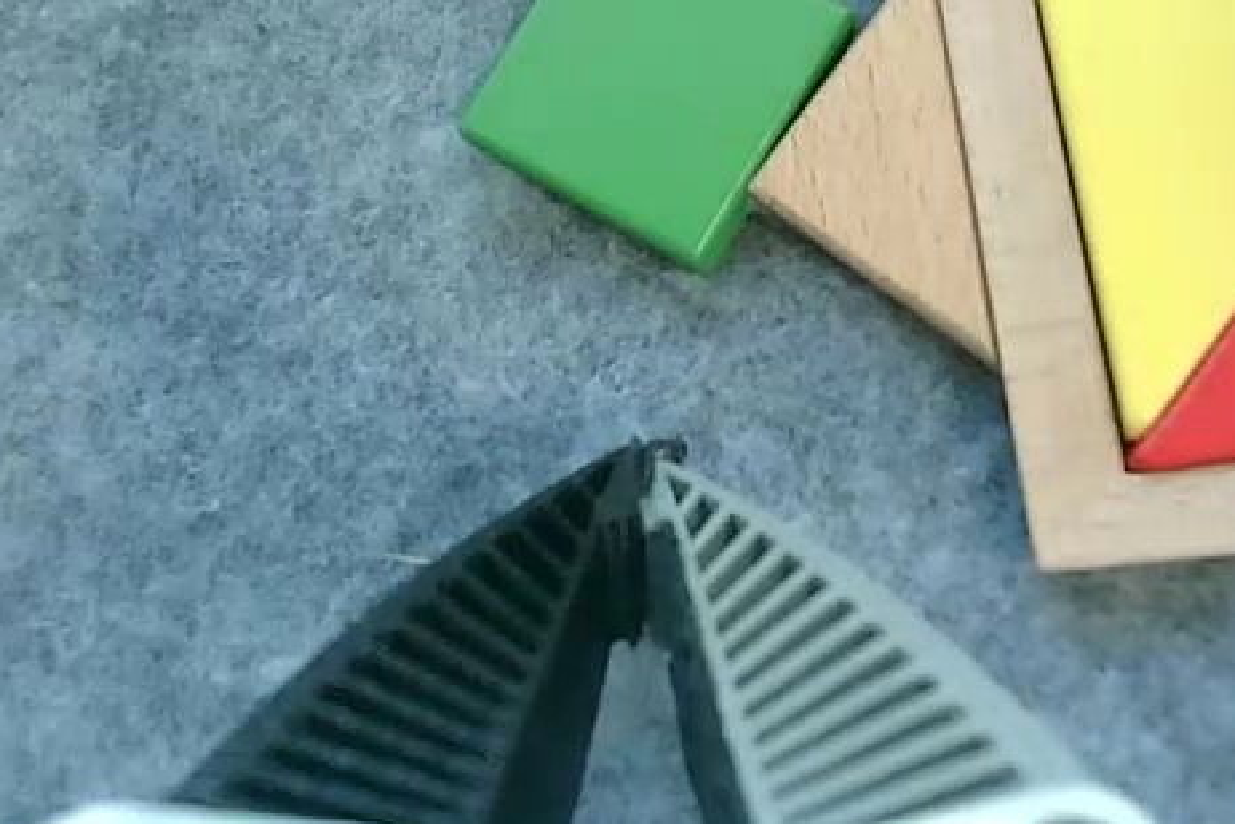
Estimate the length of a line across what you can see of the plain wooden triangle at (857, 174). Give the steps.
Actual span ≈ 2.4 cm
Endpoints: (751, 192), (960, 157)
Span in pixels = √((960 − 751)² + (192 − 157)²) = 212 px
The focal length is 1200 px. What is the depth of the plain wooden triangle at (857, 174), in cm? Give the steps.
Depth = focal length × actual span ÷ span in pixels = 1200 × 2.4 ÷ 212 = 13.6 cm
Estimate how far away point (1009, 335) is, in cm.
13.0
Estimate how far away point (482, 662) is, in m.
0.098
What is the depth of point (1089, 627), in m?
0.132
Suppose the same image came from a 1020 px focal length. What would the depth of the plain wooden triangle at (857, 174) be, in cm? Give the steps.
Depth = focal length × actual span ÷ span in pixels = 1020 × 2.4 ÷ 212 = 11.5 cm
